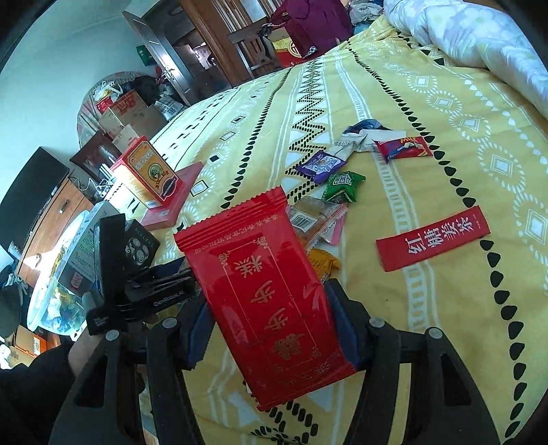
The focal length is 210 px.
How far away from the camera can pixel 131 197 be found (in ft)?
1.84

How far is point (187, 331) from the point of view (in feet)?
0.23

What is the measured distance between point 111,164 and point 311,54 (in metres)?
1.77

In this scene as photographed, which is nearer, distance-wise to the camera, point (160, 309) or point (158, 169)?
point (160, 309)

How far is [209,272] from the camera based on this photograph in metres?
0.10

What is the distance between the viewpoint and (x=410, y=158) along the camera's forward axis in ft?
0.75

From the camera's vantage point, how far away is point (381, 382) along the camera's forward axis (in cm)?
4.2

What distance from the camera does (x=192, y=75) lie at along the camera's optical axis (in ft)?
7.30

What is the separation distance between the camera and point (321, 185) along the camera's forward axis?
0.27 m

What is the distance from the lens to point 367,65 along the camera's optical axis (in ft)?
1.65

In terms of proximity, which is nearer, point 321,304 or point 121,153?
point 321,304

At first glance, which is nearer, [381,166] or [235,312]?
[235,312]

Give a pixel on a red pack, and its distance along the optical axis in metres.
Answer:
(270,301), 0.094 metres

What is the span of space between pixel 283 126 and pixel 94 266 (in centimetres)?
42.6

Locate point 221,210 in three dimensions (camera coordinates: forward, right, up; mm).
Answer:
(323, -83, 19)

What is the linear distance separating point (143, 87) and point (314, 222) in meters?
2.35

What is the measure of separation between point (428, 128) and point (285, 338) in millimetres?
346

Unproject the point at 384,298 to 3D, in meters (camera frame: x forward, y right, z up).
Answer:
(0.148, 0.091, -0.062)
